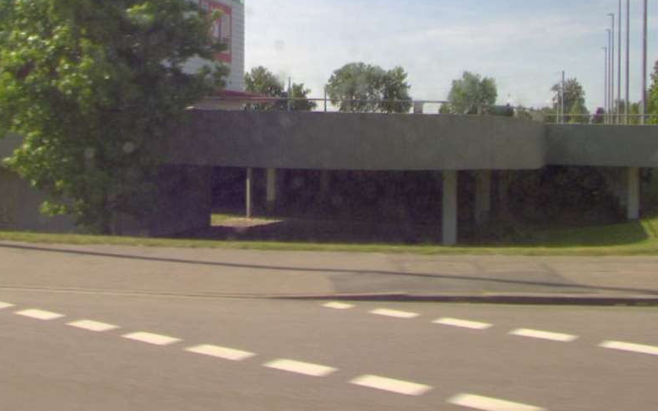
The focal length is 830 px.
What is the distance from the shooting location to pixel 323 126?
19.0m

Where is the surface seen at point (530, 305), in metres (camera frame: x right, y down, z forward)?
(1.93, 0.93, 8.62)

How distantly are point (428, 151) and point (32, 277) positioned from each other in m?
11.9

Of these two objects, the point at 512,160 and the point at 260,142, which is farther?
the point at 512,160

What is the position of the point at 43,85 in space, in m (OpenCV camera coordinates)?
(-5.46, -2.19, 15.21)

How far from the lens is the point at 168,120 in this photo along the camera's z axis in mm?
17744

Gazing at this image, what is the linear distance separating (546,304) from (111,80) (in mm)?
9410

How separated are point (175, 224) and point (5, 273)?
14.6m

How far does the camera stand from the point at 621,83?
74740 millimetres

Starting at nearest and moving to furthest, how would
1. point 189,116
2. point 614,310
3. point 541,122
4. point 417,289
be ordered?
point 614,310, point 417,289, point 189,116, point 541,122

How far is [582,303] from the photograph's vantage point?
8.65 meters

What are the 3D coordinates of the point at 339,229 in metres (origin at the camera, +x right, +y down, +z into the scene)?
(0.24, 0.73, 27.47)

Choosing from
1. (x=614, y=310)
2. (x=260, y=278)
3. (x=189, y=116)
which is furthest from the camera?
(x=189, y=116)

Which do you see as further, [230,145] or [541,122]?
[541,122]

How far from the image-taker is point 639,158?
89.1ft

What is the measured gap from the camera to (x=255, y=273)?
9907 mm

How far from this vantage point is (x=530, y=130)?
22457 mm

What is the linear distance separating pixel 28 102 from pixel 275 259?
25.5ft

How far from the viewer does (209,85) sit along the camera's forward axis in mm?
17001

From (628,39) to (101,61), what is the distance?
52547 mm

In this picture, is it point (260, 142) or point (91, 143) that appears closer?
point (91, 143)

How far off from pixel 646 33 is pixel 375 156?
96.2ft

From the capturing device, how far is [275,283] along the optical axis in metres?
9.30
